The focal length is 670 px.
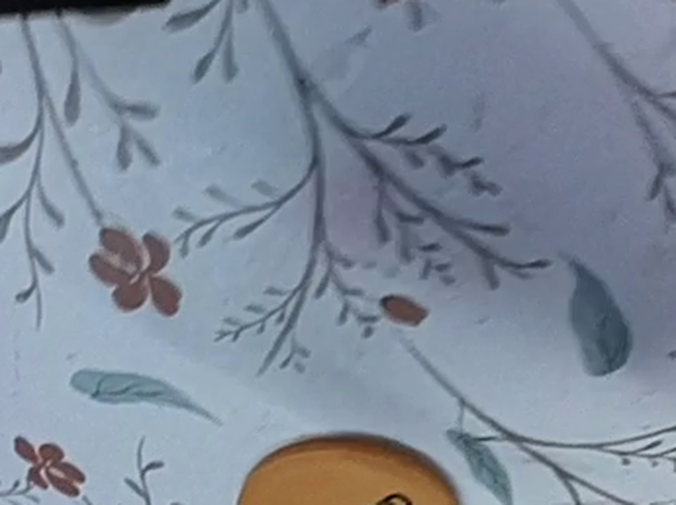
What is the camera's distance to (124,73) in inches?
3.97

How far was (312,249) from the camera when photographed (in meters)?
0.111

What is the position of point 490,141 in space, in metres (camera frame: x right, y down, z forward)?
(0.024, -0.017, 0.100)

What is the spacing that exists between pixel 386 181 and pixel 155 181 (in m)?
0.038

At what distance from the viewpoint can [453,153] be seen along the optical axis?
10.2 cm

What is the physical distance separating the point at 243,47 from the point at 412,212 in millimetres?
37

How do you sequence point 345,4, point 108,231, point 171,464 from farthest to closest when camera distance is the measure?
point 171,464 > point 108,231 > point 345,4

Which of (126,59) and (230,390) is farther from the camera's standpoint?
(230,390)

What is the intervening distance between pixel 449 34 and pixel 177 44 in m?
0.042

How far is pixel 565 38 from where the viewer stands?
0.302 ft

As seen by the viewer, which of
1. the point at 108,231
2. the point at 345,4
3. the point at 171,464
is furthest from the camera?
the point at 171,464

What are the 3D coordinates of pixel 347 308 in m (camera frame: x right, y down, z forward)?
(0.002, 0.010, 0.116)

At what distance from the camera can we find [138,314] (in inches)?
4.75

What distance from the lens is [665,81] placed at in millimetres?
93

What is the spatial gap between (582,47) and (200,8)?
0.190ft

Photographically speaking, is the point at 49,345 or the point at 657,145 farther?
the point at 49,345

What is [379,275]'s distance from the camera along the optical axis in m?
0.112

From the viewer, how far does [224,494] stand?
140 mm

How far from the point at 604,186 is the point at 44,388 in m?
0.117

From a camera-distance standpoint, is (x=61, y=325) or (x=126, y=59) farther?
(x=61, y=325)

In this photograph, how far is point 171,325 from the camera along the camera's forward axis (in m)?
0.121

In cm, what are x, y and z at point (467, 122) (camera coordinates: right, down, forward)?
(2.0, -2.0, 9.9)

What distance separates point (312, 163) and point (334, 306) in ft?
0.085
